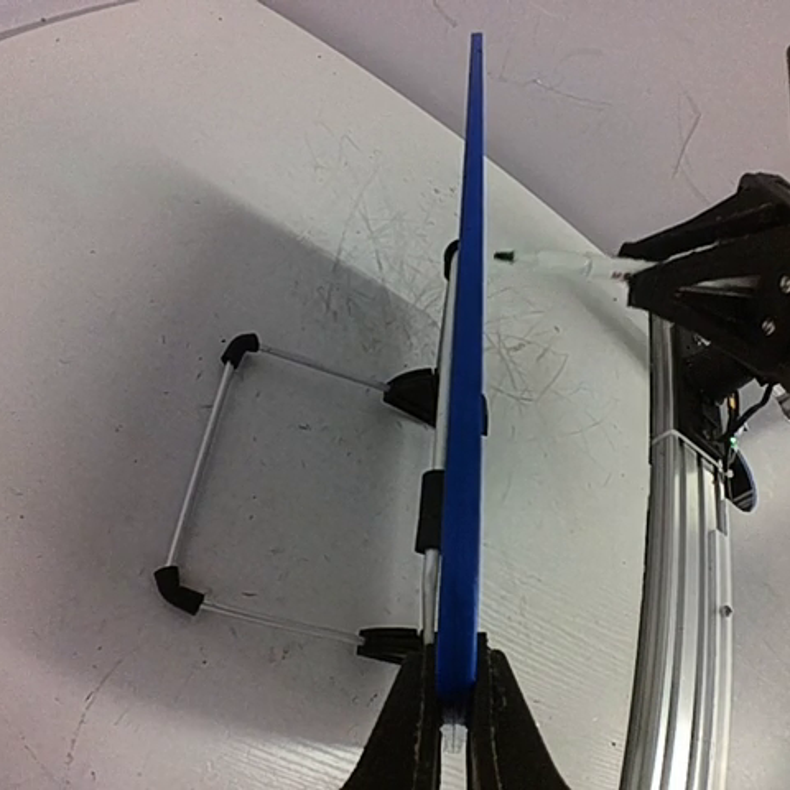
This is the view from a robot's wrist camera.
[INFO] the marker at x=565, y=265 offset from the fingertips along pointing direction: 13.5 cm.
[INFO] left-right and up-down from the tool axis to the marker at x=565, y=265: Right by 3.7 cm / up by 4.1 cm.
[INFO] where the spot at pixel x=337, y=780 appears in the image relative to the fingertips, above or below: Below.
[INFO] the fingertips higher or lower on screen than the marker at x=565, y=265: Lower.
